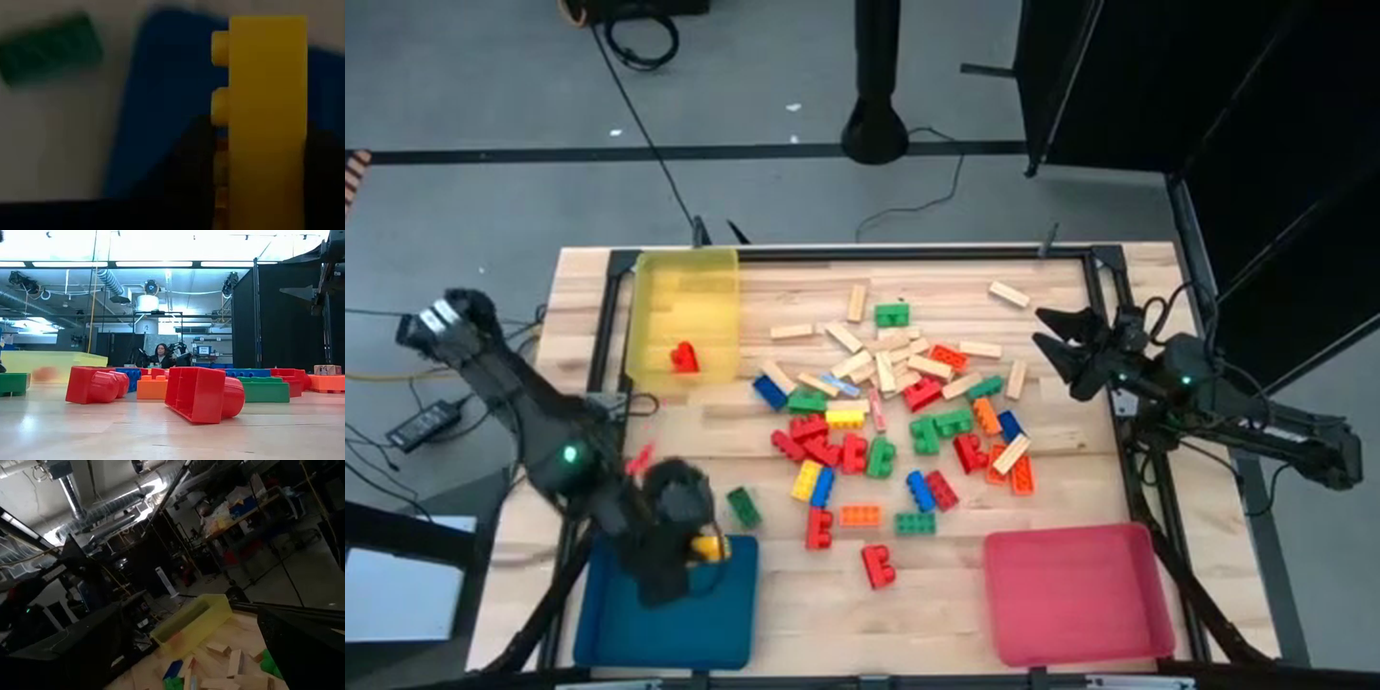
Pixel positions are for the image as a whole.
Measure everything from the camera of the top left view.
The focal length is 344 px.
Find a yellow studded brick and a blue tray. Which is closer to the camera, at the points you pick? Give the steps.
Yellow studded brick: pixel (267, 87), depth ≈ 8.4 cm
Blue tray: pixel (159, 104), depth ≈ 25.1 cm
Comparison: 8.4 < 25.1
Closer to the camera: yellow studded brick
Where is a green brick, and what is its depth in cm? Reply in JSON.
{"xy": [45, 48], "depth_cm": 21.7}
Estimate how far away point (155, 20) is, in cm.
22.2
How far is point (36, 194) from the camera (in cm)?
23.6
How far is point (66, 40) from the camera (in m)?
0.221
